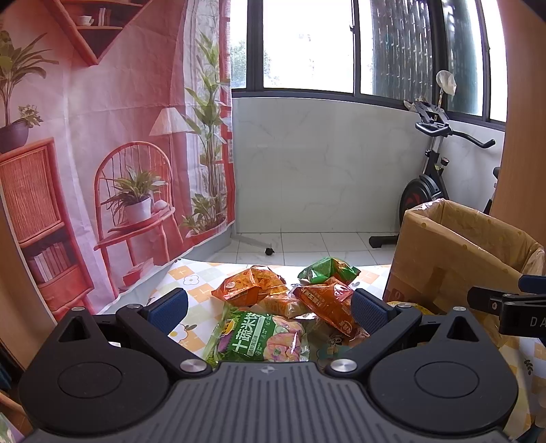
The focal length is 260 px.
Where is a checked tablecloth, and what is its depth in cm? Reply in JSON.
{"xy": [191, 276], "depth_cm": 60.5}
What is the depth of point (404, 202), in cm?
159.5
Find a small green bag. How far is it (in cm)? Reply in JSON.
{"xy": [328, 269], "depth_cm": 51.1}
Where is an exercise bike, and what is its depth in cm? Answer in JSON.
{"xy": [430, 177], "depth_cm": 129.6}
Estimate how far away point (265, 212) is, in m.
1.821
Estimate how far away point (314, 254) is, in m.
1.619
